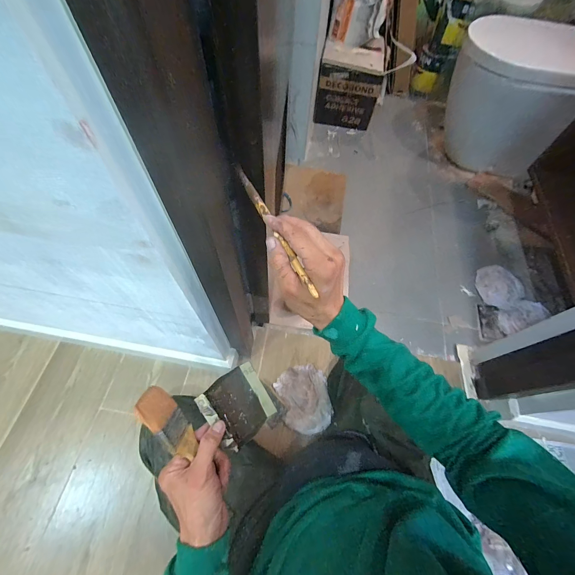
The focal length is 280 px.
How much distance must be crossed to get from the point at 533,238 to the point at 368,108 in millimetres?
893

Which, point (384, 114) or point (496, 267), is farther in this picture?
point (384, 114)

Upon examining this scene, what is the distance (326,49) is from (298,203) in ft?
2.15

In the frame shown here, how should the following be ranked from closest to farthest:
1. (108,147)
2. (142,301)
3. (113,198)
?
(108,147)
(113,198)
(142,301)

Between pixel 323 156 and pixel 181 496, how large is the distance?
4.304 feet

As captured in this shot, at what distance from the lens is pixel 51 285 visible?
46.8 cm

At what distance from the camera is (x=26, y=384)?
78.6 centimetres

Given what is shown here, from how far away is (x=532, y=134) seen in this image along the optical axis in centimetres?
103.4

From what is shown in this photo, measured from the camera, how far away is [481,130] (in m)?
1.14

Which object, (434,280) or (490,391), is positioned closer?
(490,391)

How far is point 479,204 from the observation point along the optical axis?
3.956 feet

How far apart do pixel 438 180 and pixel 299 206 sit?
2.118 ft

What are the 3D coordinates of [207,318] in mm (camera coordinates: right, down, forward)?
(-154, 59, 543)

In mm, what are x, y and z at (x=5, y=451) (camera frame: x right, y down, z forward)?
(-720, 418, 717)

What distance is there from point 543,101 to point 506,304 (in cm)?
69.4

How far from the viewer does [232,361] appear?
0.77 m

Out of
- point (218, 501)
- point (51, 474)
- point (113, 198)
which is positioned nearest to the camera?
point (113, 198)

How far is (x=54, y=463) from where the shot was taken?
708 millimetres

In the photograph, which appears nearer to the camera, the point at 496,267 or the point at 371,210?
the point at 496,267

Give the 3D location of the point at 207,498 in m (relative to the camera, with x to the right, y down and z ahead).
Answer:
(-0.089, 0.237, 0.315)

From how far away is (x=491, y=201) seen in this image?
119.8cm

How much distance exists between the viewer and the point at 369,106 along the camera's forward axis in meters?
1.29

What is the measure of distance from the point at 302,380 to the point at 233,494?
0.34m
